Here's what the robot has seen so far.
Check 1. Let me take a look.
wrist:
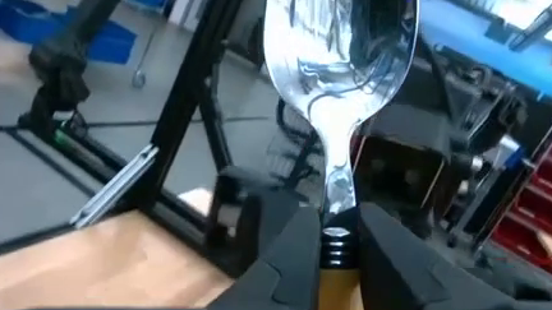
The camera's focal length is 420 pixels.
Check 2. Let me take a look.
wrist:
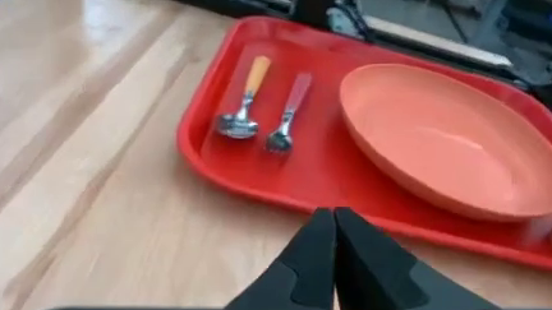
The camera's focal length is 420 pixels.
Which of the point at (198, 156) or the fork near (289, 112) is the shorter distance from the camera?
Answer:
The point at (198, 156)
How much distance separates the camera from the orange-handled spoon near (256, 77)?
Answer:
45.6 centimetres
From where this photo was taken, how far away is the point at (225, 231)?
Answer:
29.7 centimetres
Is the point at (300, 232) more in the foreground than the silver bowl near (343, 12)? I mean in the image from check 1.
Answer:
Yes
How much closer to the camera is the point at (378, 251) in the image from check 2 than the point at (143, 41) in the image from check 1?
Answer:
450.1 centimetres
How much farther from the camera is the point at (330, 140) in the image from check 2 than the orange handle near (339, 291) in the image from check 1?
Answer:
31.7 centimetres
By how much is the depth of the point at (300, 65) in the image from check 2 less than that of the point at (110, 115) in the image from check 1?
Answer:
271.8 centimetres
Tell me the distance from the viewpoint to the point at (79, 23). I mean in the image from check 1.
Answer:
66.2 centimetres
